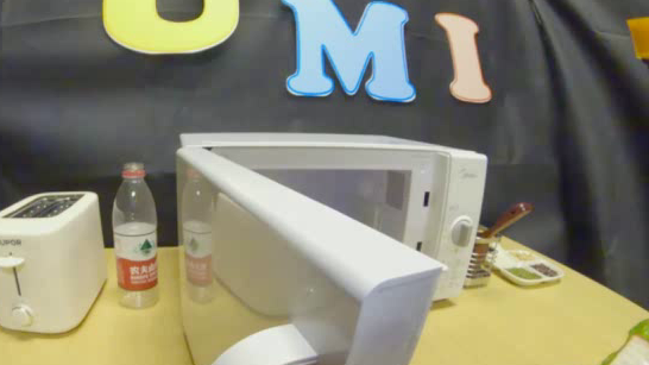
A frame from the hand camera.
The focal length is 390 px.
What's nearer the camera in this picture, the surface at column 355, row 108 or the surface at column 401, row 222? the surface at column 401, row 222
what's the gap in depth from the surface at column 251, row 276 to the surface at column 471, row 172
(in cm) approximately 38.0 cm
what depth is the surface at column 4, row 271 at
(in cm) approximately 33.5 cm
